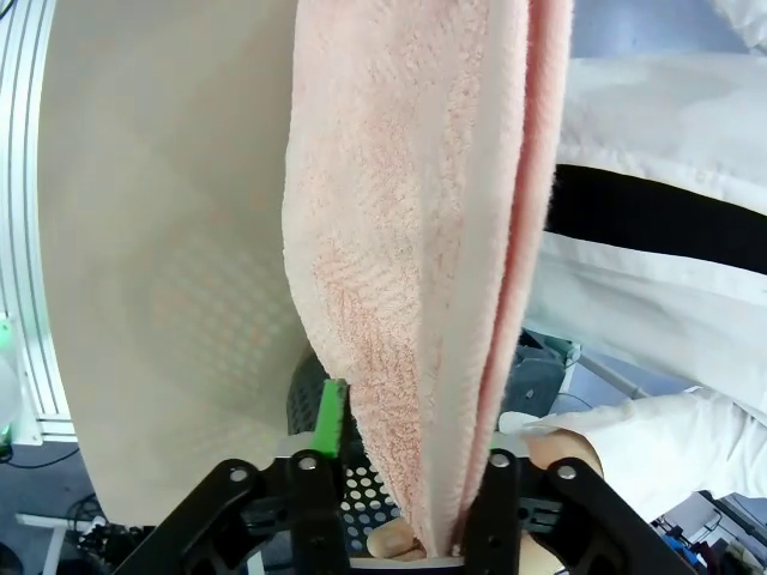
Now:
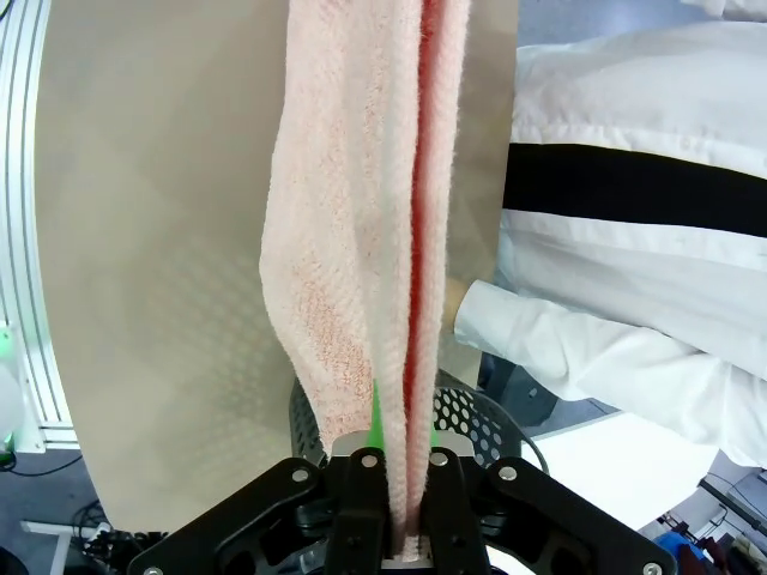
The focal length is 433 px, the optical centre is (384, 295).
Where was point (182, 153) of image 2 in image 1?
[185, 150]
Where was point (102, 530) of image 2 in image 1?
[97, 523]
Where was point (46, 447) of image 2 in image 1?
[43, 439]
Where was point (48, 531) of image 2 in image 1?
[43, 524]
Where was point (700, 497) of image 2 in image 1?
[695, 502]
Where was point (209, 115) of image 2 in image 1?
[212, 113]
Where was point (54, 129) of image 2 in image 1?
[58, 124]
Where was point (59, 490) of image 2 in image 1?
[55, 483]
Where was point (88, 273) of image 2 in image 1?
[89, 268]
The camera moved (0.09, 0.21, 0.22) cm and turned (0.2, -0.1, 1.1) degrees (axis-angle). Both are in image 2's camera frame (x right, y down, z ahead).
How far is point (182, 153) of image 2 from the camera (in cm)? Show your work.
In image 1: (185, 150)
Lens distortion: too large to triangulate
Depth: about 41.8 cm
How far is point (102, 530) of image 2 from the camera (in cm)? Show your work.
In image 1: (97, 523)
Lens distortion: too large to triangulate
Depth: about 136.0 cm
